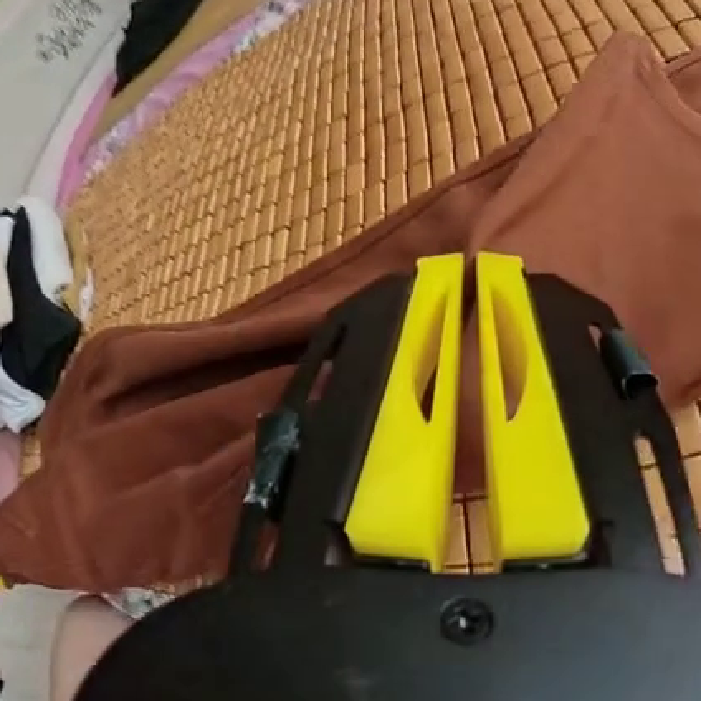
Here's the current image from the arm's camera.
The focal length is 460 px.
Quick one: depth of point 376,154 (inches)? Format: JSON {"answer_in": 15.2}
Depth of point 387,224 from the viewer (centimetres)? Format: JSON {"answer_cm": 34.0}
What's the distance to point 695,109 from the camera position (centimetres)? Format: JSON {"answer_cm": 19.9}
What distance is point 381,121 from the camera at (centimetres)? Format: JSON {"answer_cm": 39.7}
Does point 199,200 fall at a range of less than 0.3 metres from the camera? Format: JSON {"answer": false}
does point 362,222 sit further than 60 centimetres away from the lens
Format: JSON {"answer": false}
